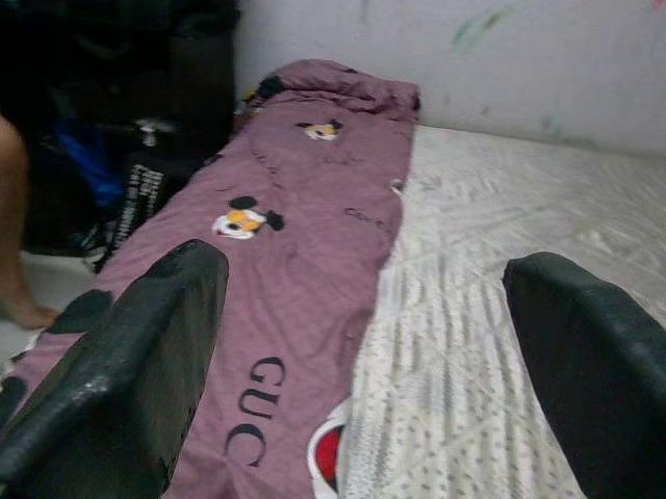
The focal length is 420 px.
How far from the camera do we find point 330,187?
0.848 meters

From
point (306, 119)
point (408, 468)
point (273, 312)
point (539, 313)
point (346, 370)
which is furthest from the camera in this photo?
point (306, 119)

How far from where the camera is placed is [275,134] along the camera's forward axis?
1.029m

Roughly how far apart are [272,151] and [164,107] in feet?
1.011

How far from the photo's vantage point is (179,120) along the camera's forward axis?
3.437 ft

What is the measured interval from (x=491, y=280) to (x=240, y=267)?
0.397m

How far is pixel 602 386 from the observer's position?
2.67 inches

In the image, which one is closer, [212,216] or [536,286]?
[536,286]

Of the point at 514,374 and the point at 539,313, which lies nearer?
the point at 539,313

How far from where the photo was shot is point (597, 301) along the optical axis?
72mm

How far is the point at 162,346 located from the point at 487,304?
637 millimetres

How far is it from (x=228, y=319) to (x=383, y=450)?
0.240 meters

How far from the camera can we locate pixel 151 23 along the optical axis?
880 mm

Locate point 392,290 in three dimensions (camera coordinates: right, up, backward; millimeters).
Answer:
(93, -69, -649)

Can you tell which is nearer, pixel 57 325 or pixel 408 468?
pixel 408 468

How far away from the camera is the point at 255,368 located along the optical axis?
0.482 metres

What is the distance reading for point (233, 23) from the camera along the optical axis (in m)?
1.037

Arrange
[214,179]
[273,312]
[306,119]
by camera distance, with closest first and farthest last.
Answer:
[273,312], [214,179], [306,119]

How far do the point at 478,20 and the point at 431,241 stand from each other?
27.82 inches

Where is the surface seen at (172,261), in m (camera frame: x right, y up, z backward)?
(-0.031, -0.003, -0.082)

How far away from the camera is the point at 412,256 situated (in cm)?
72.5

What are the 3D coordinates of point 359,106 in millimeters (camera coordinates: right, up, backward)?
(77, 384, -1182)

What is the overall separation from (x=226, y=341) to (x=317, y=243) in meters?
0.240
